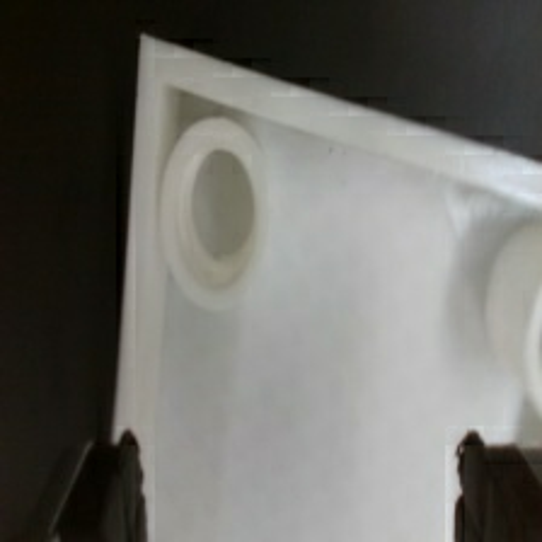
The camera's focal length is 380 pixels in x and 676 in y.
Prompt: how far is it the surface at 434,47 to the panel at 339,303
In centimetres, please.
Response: 6

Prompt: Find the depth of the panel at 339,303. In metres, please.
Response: 0.15

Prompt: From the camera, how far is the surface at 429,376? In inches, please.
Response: 6

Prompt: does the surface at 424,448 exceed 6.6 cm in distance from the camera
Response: yes

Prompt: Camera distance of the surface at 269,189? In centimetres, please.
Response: 14

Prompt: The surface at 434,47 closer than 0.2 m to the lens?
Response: yes

